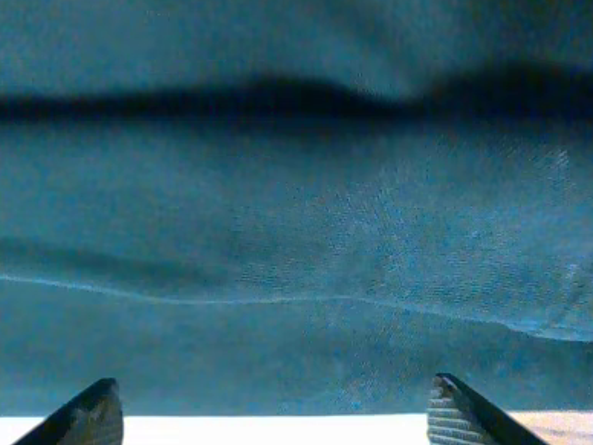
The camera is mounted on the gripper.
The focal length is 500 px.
The actual distance between the point at (489, 196) and the point at (103, 80) is close to 3.8 inches.
Between the point at (182, 344) and the point at (103, 80), the nearer to the camera turns out to be the point at (103, 80).
Measured from the camera, the point at (22, 106) is 4.9 inches away.
The scene depth at the point at (489, 196) is 4.8 inches.
From the viewpoint of this photo, the point at (22, 107) is 4.9 inches away.
